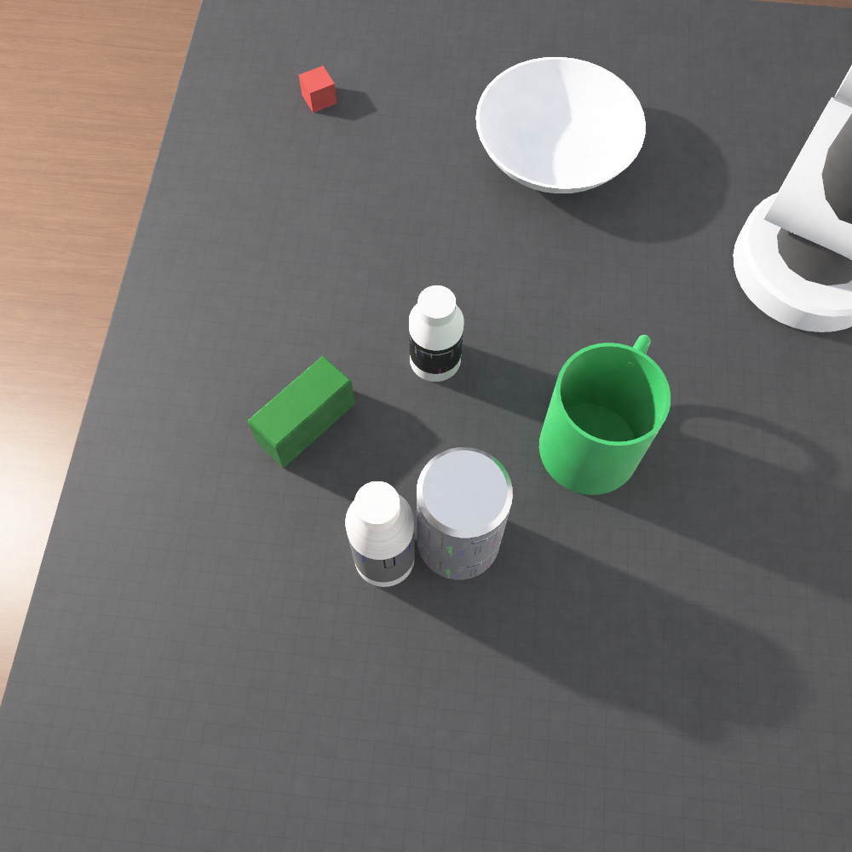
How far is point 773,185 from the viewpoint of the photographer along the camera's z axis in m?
0.868

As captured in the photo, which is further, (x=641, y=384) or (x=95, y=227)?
(x=95, y=227)

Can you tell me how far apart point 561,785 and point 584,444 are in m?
0.248

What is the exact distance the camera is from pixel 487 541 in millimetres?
624

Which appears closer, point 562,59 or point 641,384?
point 641,384

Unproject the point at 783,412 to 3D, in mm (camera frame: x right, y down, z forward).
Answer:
(307, -11, 770)

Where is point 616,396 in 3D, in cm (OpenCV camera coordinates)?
(15.8, -2.4, 74.2)

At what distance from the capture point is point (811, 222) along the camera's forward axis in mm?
711

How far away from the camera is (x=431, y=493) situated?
610 mm

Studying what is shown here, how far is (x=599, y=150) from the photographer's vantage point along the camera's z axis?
0.877 m

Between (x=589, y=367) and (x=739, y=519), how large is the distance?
0.586ft

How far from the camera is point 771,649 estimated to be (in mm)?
689

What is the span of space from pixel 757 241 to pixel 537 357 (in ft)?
0.733

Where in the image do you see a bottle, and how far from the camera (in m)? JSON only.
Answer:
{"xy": [435, 335], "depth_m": 0.715}

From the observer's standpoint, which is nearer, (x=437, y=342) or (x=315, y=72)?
(x=437, y=342)

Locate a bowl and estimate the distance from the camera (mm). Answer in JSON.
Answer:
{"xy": [560, 124], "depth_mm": 892}

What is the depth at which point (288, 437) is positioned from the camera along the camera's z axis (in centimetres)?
71.1

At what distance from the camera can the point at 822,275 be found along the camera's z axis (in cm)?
77.1

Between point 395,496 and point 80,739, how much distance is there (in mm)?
305
